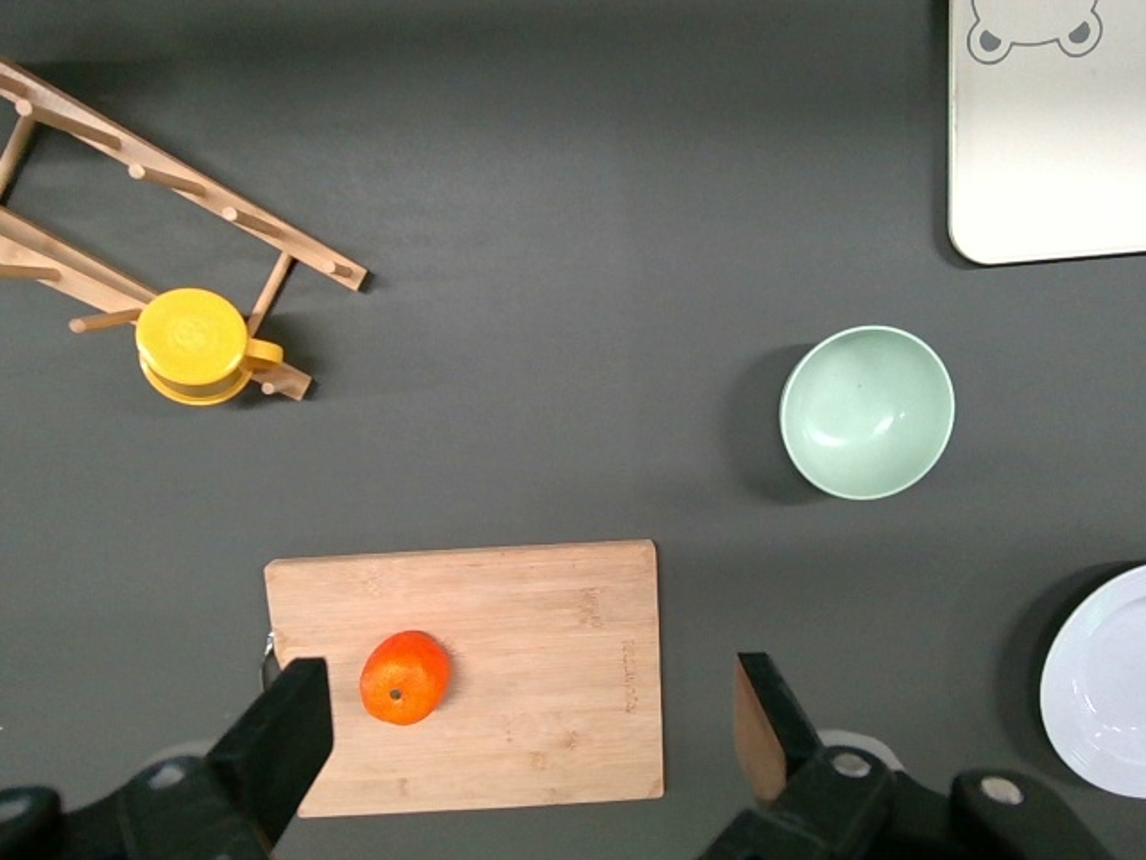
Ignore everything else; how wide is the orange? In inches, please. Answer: 2.8
